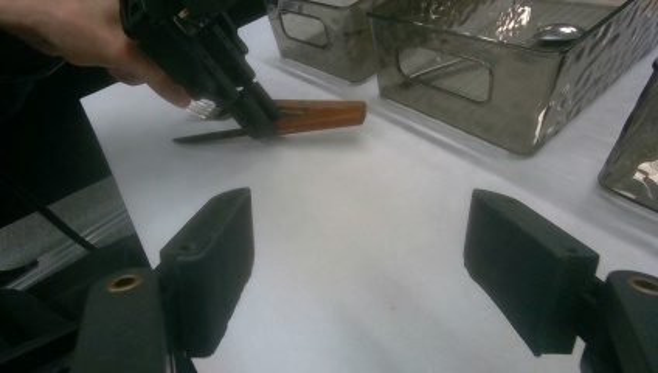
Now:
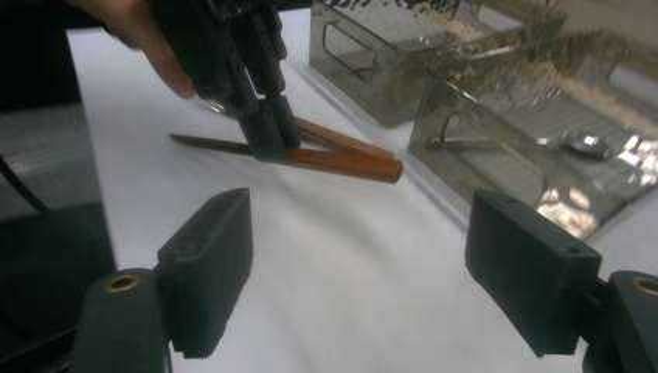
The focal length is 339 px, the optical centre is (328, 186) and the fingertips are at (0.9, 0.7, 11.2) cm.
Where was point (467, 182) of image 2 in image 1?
[440, 104]
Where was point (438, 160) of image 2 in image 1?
[409, 95]
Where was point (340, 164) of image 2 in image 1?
[317, 121]
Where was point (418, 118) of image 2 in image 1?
[377, 63]
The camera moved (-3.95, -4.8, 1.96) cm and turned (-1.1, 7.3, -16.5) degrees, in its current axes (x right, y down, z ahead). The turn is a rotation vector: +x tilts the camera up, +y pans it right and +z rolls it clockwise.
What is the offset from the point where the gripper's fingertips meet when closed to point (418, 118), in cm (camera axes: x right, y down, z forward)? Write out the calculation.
In image 1: (377, 63)
Lens distortion: small
With the camera's turn undone = (377, 63) rotated by (1.1, -7.3, 16.5) degrees = (368, 70)
Disparity in x = 368 − 418 = -50 px
Pixels from centre = 368 − 328 = 40 px
Depth = (focal length × move right − pixels from centre × move ahead) / disparity = (339 × (-3.95) − 40 × 1.96) / (-50) = (-1339.05 − 78.4) / (-50) = -1417.45 / (-50) = 28.3 cm
Right of the camera = (x − centre x) × depth / focal length = (418 − 328) × 28.3 / 339 = 7.5 cm
Down from the camera = (y − centre y) × depth / focal length = (118 − 186) × 28.3 / 339 = -5.7 cm
From the fingertips = (right, down, depth) − fingertips = (7.5, -5.7, 28.3) − (0.9, 0.7, 11.2) = (6.6, -6.4, 17.1) cm
Between the fingers? no
